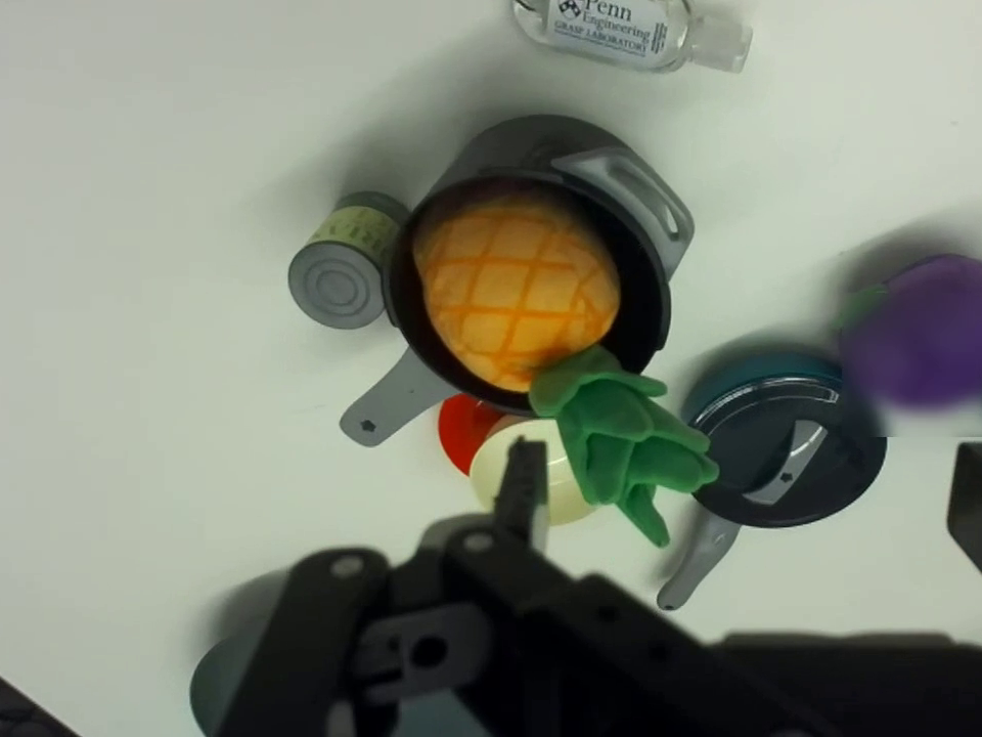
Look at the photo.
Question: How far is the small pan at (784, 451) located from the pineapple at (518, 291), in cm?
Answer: 19.0

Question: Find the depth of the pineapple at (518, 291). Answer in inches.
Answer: 11.2

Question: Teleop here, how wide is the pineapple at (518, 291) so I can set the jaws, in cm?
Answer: 7.3

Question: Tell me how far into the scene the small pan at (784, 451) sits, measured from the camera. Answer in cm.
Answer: 40.2

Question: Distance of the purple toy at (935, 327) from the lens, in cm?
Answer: 34.0

